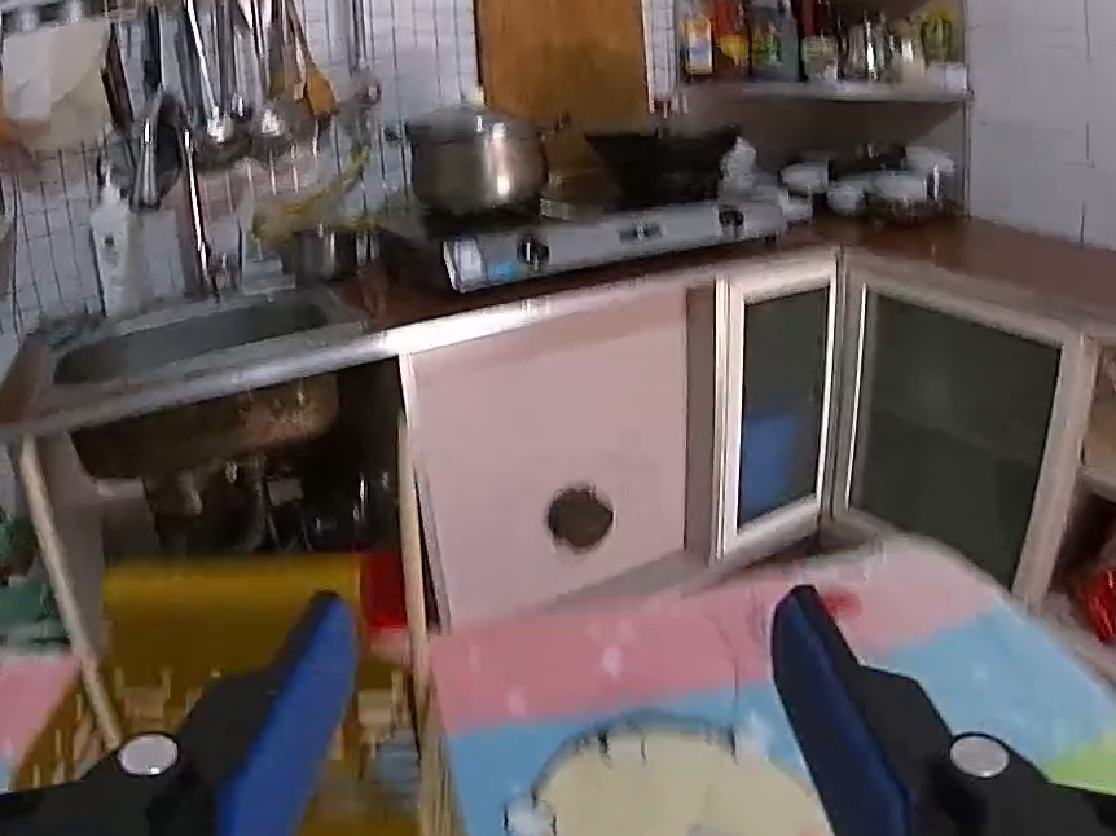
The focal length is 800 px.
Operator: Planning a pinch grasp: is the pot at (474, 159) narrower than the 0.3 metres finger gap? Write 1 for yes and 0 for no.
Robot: 1
